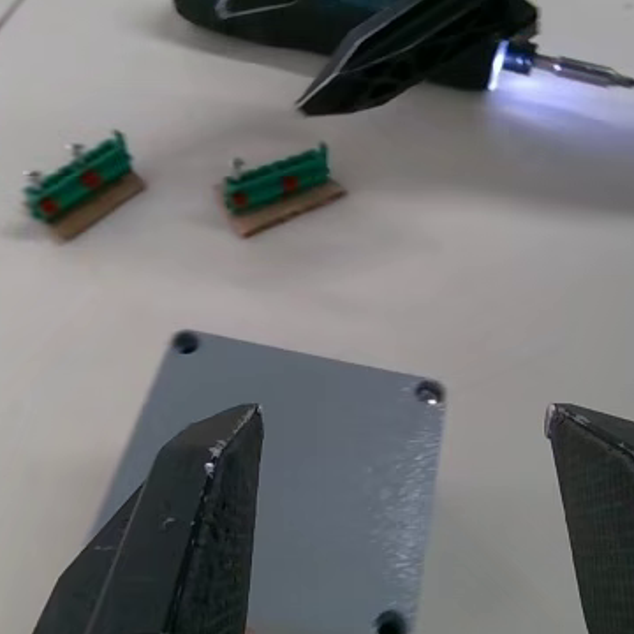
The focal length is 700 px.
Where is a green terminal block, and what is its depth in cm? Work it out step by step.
Location: (252, 189)
Edge pixels: (223, 198), (328, 163)
Size in the image = sqrt((328 - 223)**2 + (198 - 163)**2) = 111 px
True size ~ 4.8 cm
Distance from the camera = focal length * true size / size in the image = 700 * 4.8 / 111 = 30.3 cm
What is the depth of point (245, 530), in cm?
8.4
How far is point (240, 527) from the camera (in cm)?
8.1
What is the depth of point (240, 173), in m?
0.283
